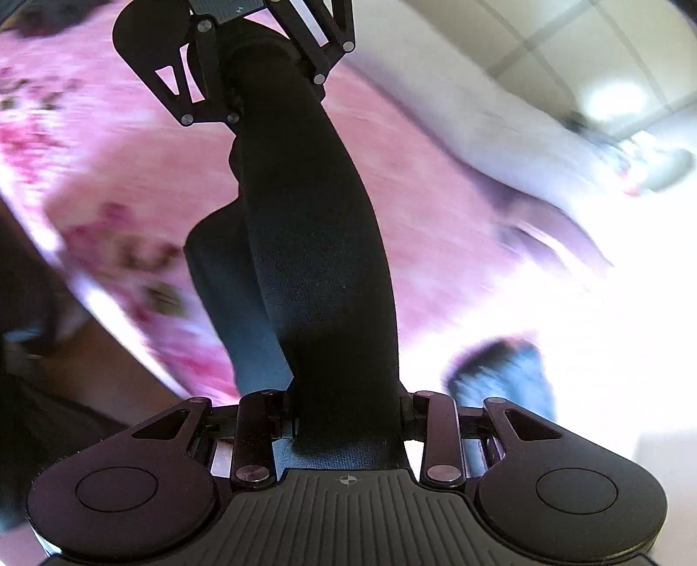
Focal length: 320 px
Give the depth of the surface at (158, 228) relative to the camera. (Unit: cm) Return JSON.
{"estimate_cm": 43.3}
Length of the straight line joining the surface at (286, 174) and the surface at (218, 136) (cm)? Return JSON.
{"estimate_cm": 52.7}
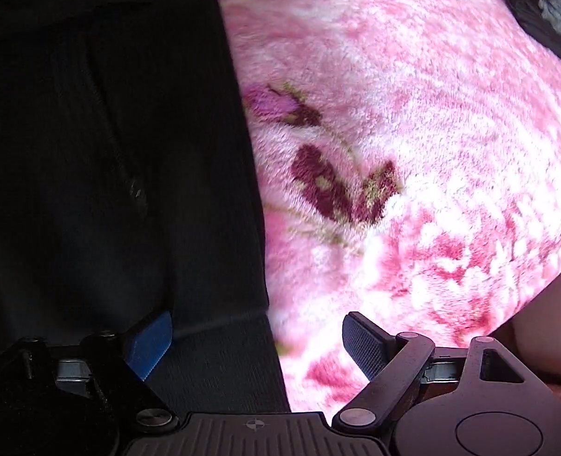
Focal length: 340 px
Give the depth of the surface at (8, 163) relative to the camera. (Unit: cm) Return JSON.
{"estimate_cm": 14.3}
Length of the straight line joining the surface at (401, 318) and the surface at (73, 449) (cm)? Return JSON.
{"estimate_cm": 16.5}
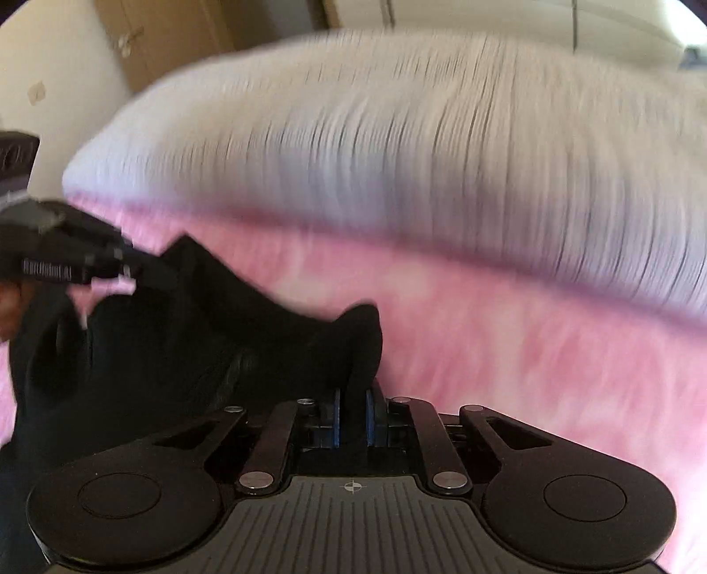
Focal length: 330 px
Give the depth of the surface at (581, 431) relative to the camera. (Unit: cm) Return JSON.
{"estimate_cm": 16.4}
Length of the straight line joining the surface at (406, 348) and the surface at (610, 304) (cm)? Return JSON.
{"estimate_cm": 17.4}
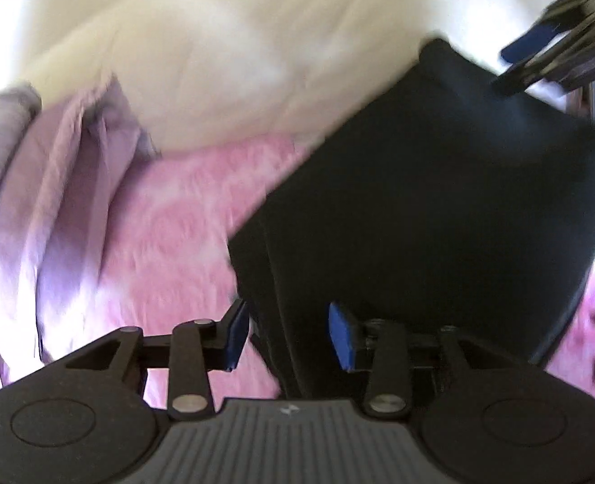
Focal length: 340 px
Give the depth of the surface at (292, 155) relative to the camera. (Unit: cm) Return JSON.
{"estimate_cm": 48.7}
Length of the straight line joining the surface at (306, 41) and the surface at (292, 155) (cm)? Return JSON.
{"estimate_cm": 17.1}
